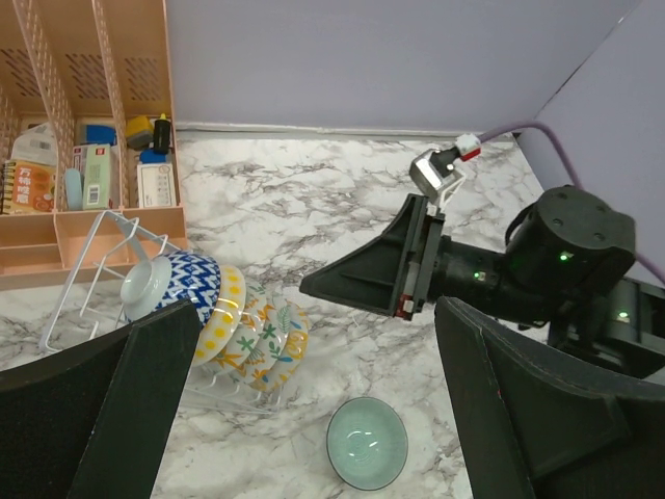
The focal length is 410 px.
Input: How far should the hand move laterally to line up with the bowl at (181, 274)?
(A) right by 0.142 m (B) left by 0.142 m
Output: (B)
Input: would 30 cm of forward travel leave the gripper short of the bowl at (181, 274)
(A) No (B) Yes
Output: (A)
